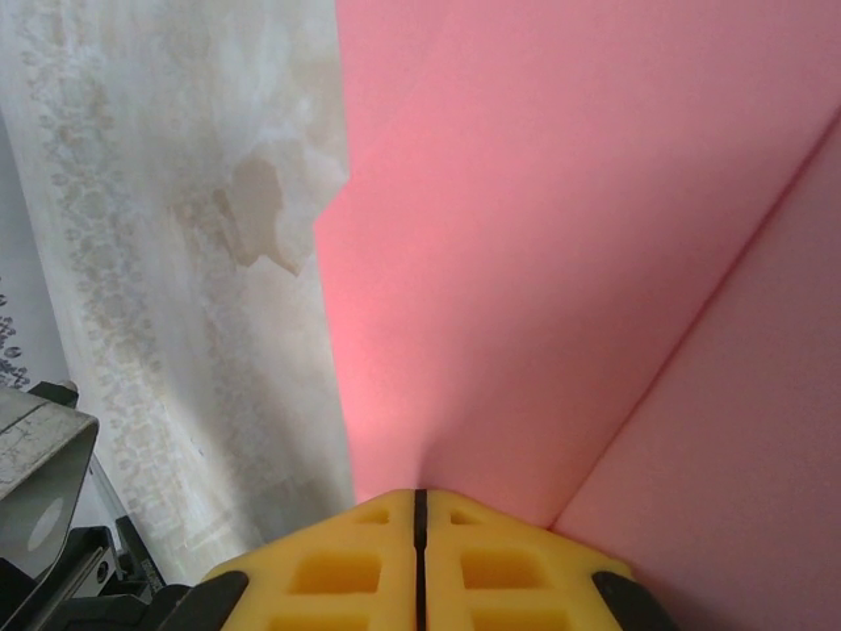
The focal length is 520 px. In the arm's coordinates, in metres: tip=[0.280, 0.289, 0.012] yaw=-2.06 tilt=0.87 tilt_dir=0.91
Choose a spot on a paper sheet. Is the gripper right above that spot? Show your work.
Paper sheet: at (552, 237)
Going straight down, the gripper lands at: (438, 507)
Gap right in the image ≈ 0.018 m
Gap up in the image ≈ 0.051 m
Image right, in the arm's axes = (cos(yaw), sin(yaw)) = (cos(-2.06), sin(-2.06)) = (-0.470, -0.883)
Image up, in the arm's axes = (-sin(yaw), cos(yaw)) = (0.883, -0.470)
Move = gap right * image right + gap up * image up = 0.018 * (-0.470, -0.883) + 0.051 * (0.883, -0.470) = (0.037, -0.040) m
New position = tip + move = (0.280, 0.289) + (0.037, -0.040) = (0.317, 0.249) m
Distance to move = sqrt(0.037^2 + (-0.040)^2) = 0.054 m
Lined up (within 0.02 m)? 0.054 >= 0.02, so no
